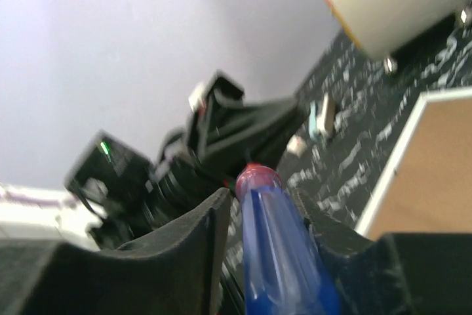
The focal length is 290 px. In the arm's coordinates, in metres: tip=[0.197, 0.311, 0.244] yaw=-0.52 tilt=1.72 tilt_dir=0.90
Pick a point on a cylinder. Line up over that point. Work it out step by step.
Cylinder: pixel (395, 20)
Going straight down, the gripper lands: below the image
Error right in the image ≈ 0.148 m
Error up in the image ≈ 0.354 m
Image right, in the arm's axes = (cos(yaw), sin(yaw)) = (cos(-0.52), sin(-0.52)) = (0.868, -0.497)
Image up, in the arm's axes = (-sin(yaw), cos(yaw)) = (0.497, 0.868)
Move = error right × image right + error up × image up = 0.148 × (0.868, -0.497) + 0.354 × (0.497, 0.868) = (0.304, 0.234) m
Goal = tip + move = (0.197, 0.311) + (0.304, 0.234) = (0.501, 0.545) m
Length of the move = √(0.304² + 0.234²) = 0.384 m
Lined up before the move (within 0.02 m)? 0.384 ≥ 0.02, so no
